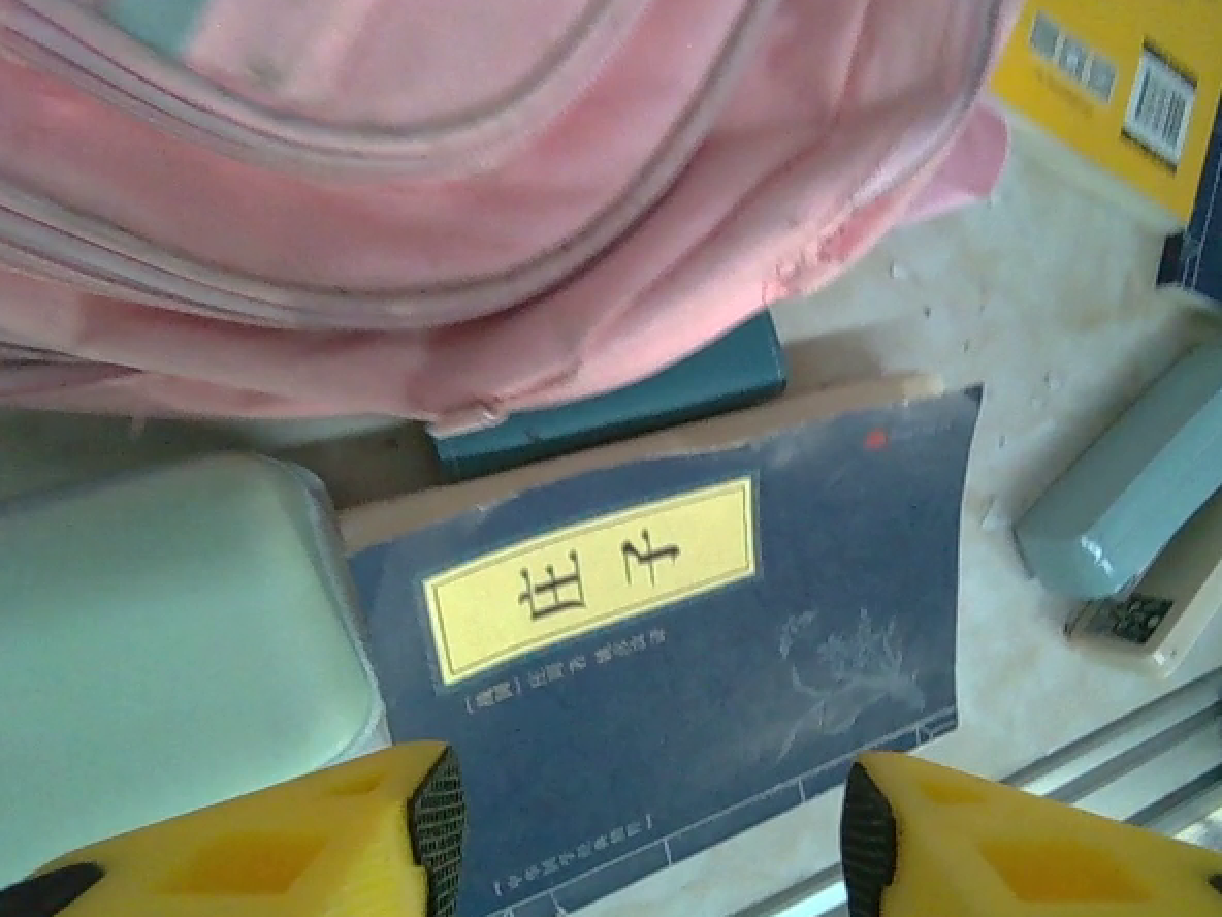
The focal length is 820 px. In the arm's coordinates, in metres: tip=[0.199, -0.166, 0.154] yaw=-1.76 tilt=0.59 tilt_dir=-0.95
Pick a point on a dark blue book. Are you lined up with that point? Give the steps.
Dark blue book: pixel (682, 651)
Going straight down, the gripper lands at: (459, 621)
Offset right in the image ≈ 0.064 m
Offset up in the image ≈ -0.015 m
Image right, in the arm's axes = (cos(yaw), sin(yaw)) = (cos(-1.76), sin(-1.76)) = (-0.188, -0.982)
Image up, in the arm's axes = (-sin(yaw), cos(yaw)) = (0.982, -0.188)
Move = offset right × image right + offset up × image up = 0.064 × (-0.188, -0.982) + (-0.015) × (0.982, -0.188) = (-0.027, -0.060) m
Target = tip + move = (0.199, -0.166) + (-0.027, -0.060) = (0.172, -0.226) m
Distance to move = √((-0.027)² + (-0.060)²) = 0.066 m
Lined up (within 0.02 m)? 0.066 ≥ 0.02, so no
